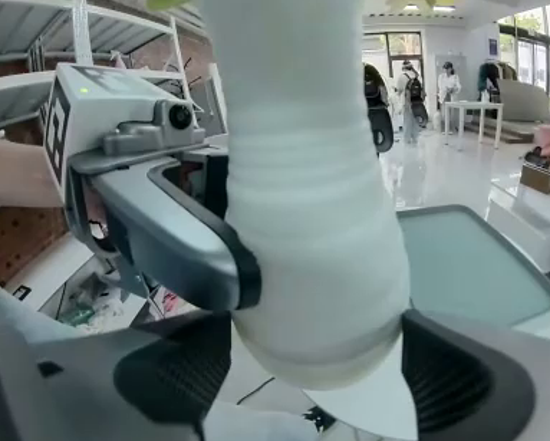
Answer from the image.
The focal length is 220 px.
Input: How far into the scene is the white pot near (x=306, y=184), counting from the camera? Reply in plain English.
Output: Measured from the camera, the white pot near (x=306, y=184) is 6 cm away.
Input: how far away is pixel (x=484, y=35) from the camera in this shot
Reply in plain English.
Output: The range from the camera to pixel (x=484, y=35) is 250 cm.
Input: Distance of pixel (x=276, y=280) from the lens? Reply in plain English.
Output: Pixel (x=276, y=280) has a depth from the camera of 7 cm.
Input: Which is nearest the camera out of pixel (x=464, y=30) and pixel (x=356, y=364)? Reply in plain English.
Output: For pixel (x=464, y=30) versus pixel (x=356, y=364), closer to the camera is pixel (x=356, y=364).
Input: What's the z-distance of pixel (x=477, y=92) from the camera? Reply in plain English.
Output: The z-distance from the camera to pixel (x=477, y=92) is 325 cm.
